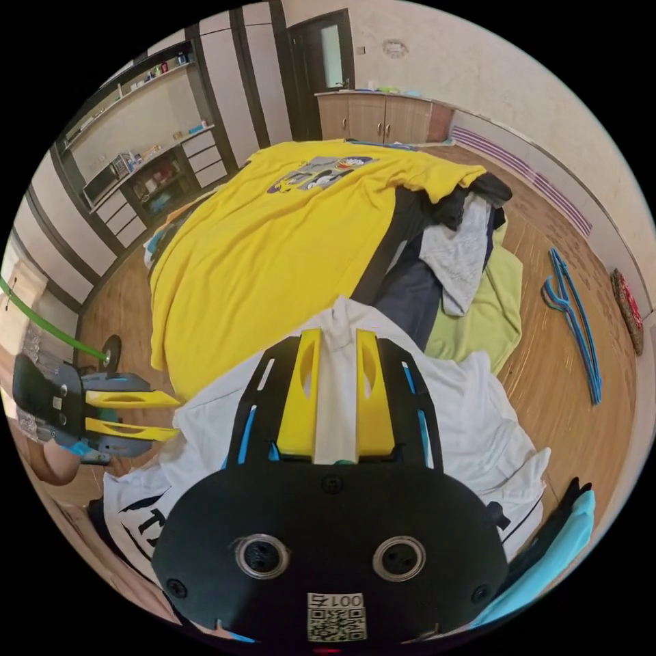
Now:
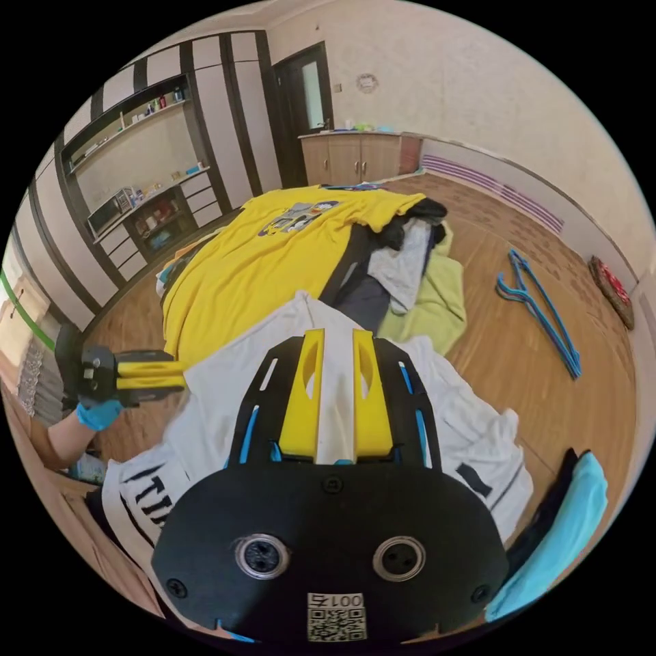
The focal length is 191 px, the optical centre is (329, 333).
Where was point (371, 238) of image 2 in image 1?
[424, 209]
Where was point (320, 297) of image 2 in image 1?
[358, 287]
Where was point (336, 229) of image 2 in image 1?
[377, 190]
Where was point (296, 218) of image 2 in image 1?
[317, 173]
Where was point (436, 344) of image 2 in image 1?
[491, 361]
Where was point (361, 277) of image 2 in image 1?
[410, 261]
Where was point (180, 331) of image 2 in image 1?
[166, 318]
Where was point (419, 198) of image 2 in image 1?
[481, 171]
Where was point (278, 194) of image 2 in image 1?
[292, 146]
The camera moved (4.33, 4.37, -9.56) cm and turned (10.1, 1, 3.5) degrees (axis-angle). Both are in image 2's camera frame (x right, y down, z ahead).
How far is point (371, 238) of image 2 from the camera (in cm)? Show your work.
Same point in image 1: (424, 209)
Lens distortion: too large to triangulate
Depth by eye ≈ 36.4 cm
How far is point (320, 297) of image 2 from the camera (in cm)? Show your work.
Same point in image 1: (358, 287)
Lens distortion: small
Corrected for the turn = (358, 287) rotated by (-10.1, -1, -3.5) degrees = (352, 320)
Shift in x = 352 − 320 = 32 px
Pixels from centre = 352 − 329 = 23 px
Depth = (focal length × move right − pixels from centre × move ahead) / shift = (191 × 4.33 − 23 × (-9.56)) / 32 = (827.03 − (-219.88)) / 32 = 1046.91 / 32 = 32.7 cm
